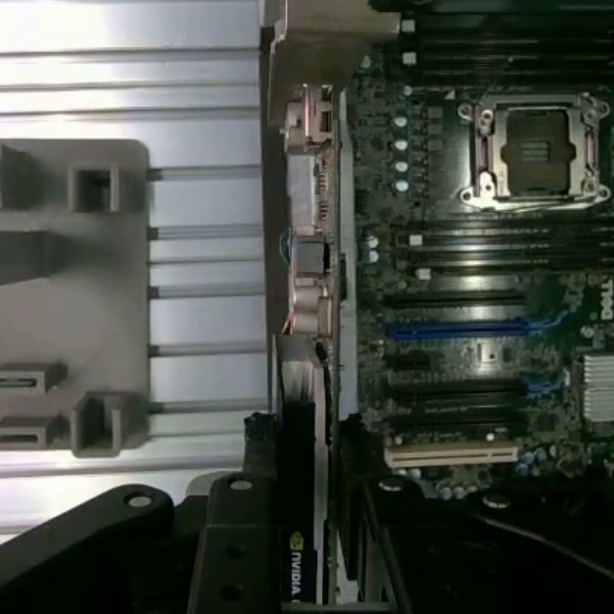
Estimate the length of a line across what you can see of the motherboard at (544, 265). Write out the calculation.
True size ~ 30.4 cm
Opposite edges: (544, 18), (544, 474)
Apparent size = 474 - 18 = 456 px
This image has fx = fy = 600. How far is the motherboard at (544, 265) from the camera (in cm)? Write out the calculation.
Depth = focal length * true size / apparent size = 600 * 30.4 / 456 = 40.0 cm
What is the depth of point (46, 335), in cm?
39.9
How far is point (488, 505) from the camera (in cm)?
10.0
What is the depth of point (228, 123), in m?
0.405
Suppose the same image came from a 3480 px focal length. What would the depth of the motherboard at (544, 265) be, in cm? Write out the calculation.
Depth = focal length * true size / apparent size = 3480 * 30.4 / 456 = 232.0 cm
